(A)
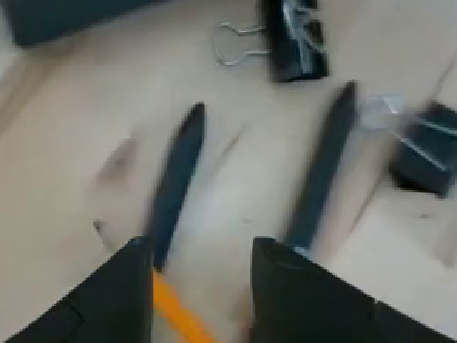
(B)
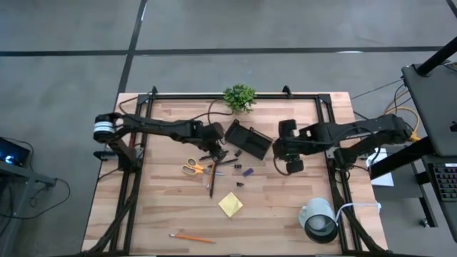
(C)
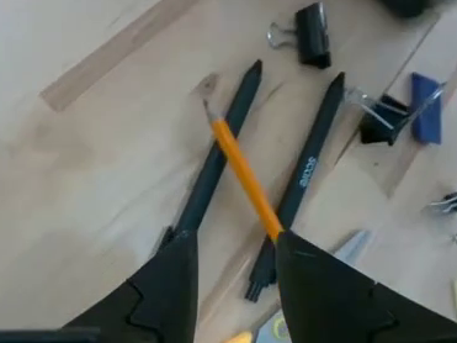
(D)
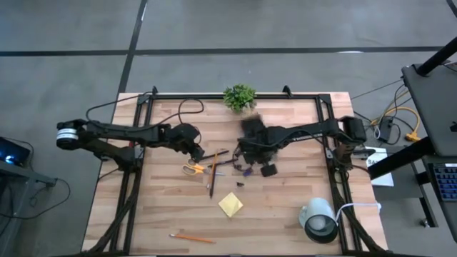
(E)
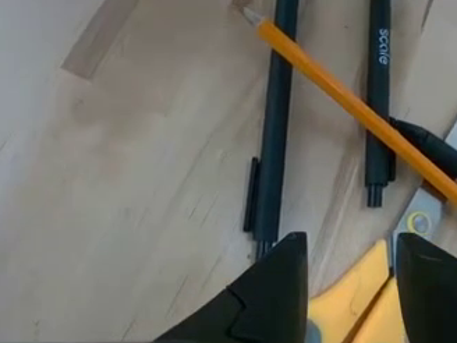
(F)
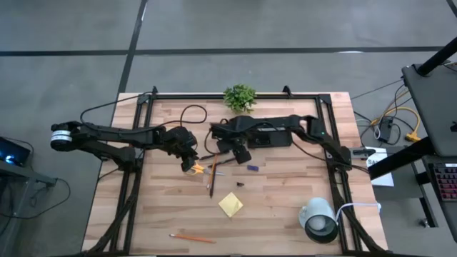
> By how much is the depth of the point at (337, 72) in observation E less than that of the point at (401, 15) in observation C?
9.1 cm.
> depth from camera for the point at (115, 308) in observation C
About 6.3 cm.
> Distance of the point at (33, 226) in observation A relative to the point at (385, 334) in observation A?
About 12.0 cm.
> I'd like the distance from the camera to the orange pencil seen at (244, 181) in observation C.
About 18.7 cm.
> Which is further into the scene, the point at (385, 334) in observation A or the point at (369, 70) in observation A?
The point at (369, 70) in observation A.
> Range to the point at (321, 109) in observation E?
About 19.4 cm.
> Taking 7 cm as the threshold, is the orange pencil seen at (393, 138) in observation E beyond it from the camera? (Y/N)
Y.
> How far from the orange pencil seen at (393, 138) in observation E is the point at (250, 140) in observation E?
About 5.9 cm.
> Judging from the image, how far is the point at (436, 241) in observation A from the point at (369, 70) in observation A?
About 7.0 cm.
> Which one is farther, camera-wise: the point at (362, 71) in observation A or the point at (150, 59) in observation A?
The point at (362, 71) in observation A.
